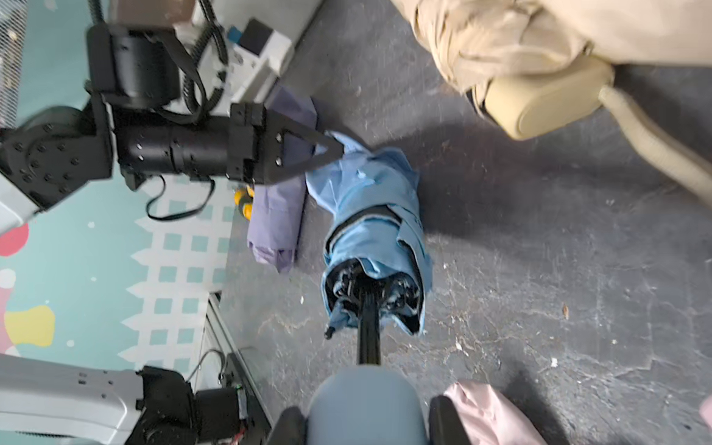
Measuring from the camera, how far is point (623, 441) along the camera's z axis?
0.181 m

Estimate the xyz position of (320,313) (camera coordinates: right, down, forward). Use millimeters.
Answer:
(-37, 87, 430)

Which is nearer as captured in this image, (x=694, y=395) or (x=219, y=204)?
(x=694, y=395)

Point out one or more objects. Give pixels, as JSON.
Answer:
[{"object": "blue sleeve", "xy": [370, 189]}, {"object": "blue umbrella", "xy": [376, 283]}]

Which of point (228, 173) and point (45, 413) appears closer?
point (228, 173)

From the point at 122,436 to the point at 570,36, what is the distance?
55.5cm

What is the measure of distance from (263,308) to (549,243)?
43.7 cm

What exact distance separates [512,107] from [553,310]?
0.100m

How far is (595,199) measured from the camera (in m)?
0.199

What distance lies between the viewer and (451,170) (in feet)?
0.936

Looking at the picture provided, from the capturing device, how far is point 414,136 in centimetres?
32.4

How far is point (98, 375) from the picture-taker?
47.1cm

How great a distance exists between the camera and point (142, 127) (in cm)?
37.0

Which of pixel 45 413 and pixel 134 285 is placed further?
pixel 134 285

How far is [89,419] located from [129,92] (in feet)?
1.096

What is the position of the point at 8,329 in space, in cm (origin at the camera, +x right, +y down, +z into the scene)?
(-58.4, 16.7, 69.1)

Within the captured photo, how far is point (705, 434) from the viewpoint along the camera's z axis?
0.516 feet

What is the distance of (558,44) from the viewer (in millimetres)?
175
